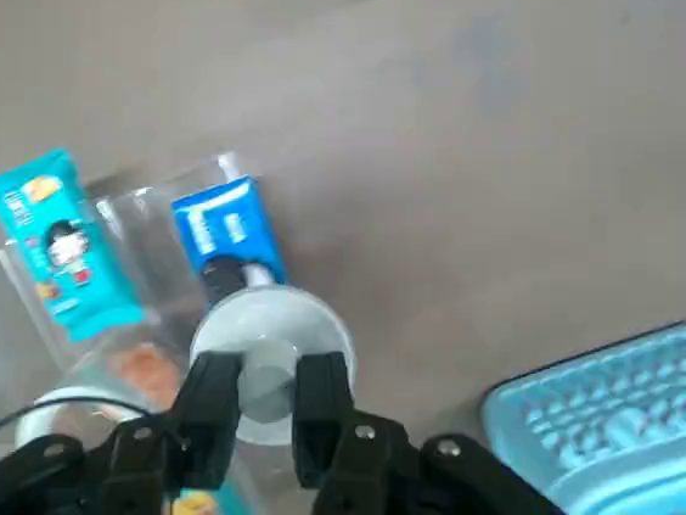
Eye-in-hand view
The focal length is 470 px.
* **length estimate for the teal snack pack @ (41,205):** 119 mm.
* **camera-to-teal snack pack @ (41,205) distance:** 296 mm.
